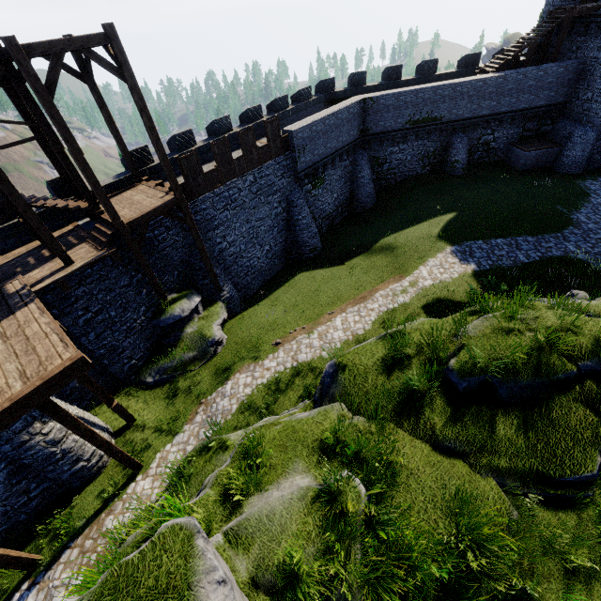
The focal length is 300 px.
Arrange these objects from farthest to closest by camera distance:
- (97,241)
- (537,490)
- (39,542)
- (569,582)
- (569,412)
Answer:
(97,241) > (39,542) > (569,412) > (537,490) > (569,582)

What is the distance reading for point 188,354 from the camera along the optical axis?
15.7m

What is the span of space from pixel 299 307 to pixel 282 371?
217 inches

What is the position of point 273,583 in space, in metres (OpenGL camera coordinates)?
(-0.41, -4.34, -4.60)

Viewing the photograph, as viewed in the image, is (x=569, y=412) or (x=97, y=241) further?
(x=97, y=241)

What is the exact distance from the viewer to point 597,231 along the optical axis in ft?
58.7

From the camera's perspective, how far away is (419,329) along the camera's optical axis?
9117 mm

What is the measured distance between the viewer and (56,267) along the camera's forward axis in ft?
39.9

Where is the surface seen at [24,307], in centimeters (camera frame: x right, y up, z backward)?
(-943, -24, -1028)

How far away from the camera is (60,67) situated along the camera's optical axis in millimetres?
9562

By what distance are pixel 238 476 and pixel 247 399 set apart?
7327 millimetres

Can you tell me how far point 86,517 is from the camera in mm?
10633

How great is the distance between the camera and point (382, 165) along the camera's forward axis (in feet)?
87.6

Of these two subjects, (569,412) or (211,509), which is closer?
(211,509)

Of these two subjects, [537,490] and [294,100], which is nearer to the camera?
[537,490]

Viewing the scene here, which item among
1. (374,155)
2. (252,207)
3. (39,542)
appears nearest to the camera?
(39,542)

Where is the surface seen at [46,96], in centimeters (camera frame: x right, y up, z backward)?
(-803, 646, -950)

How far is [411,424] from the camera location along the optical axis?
22.8ft

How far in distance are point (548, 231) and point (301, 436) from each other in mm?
20688

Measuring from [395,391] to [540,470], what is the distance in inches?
121

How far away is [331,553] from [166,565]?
2.73 meters

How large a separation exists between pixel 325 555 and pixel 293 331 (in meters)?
11.4

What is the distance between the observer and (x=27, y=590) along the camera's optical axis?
30.8 ft
